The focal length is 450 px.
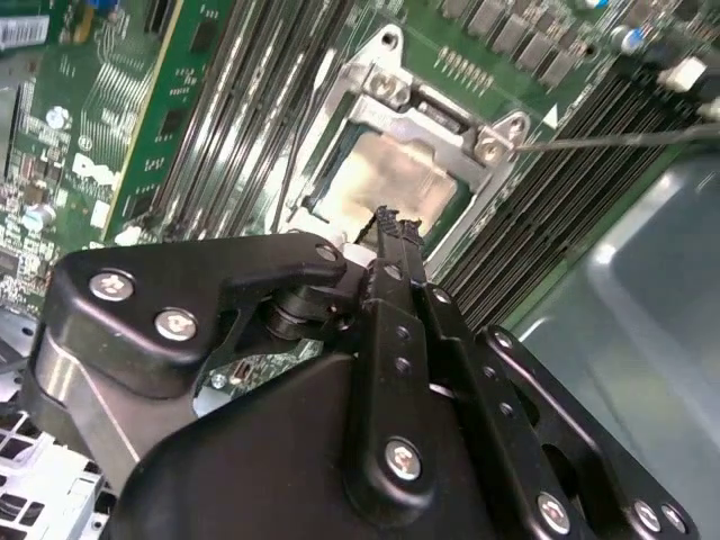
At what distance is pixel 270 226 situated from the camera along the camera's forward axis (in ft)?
0.609

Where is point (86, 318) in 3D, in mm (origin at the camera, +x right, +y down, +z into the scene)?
(-39, 7, 64)

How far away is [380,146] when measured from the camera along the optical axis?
163 mm

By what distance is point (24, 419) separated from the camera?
0.783 ft

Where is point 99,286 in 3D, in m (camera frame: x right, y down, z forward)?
(-0.040, 0.003, 0.068)

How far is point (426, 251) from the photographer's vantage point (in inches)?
7.44

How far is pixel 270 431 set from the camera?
0.211ft

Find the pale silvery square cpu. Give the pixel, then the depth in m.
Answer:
[388,173], 0.168 m

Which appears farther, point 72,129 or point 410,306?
point 72,129

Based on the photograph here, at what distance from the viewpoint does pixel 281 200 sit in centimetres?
17.8

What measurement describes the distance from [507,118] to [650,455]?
12.1 centimetres

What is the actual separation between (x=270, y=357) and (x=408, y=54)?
15.3 centimetres

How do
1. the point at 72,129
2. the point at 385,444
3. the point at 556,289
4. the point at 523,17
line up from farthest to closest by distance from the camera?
the point at 556,289, the point at 72,129, the point at 523,17, the point at 385,444

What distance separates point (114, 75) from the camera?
0.156m

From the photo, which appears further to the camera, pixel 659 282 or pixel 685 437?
pixel 659 282

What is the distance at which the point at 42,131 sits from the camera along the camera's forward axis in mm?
166

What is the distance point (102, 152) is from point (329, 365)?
142 millimetres

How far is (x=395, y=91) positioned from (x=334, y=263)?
7.5 centimetres
